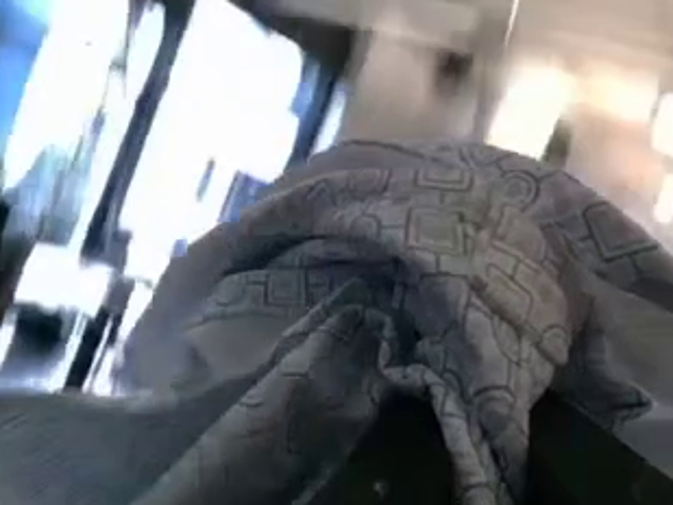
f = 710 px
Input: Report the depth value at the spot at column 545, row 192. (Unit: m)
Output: 0.107 m
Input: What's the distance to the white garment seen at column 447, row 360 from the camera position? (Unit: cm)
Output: 8.8 cm
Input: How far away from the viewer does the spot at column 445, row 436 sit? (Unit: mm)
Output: 79 mm
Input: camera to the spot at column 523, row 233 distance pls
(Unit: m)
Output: 0.101 m
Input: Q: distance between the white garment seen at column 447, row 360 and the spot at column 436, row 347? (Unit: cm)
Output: 0.2 cm
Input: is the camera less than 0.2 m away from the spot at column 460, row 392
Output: yes
